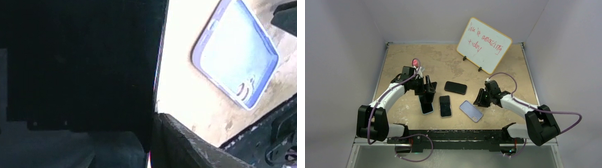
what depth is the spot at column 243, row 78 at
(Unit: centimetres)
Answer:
42.5 cm
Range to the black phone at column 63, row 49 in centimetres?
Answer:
12.6 cm
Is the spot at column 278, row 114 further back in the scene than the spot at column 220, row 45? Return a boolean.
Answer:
True
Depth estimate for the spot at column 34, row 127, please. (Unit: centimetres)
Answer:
13.4 cm
